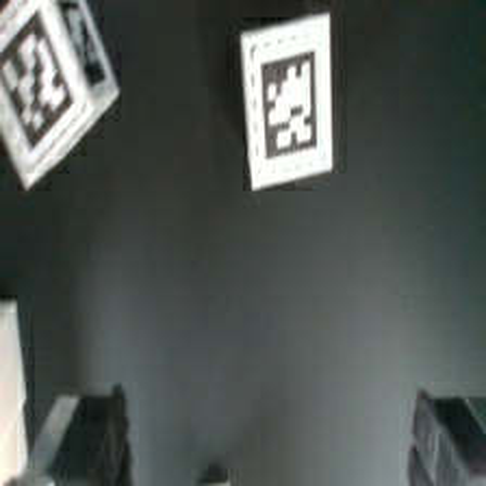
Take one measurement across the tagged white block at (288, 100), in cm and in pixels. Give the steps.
Real size: about 3.1 cm
Opposite edges: (247, 103), (331, 98)
Size in the image = sqrt((331 - 247)^2 + (103 - 98)^2) = 84 px
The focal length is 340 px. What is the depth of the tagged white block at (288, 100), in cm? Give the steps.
Depth = focal length * real size / size in the image = 340 * 3.1 / 84 = 12.5 cm
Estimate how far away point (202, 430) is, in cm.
18.5
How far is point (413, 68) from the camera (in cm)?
15.7
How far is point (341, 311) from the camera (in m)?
0.177
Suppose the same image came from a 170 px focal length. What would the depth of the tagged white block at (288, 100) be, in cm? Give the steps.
Depth = focal length * real size / size in the image = 170 * 3.1 / 84 = 6.3 cm
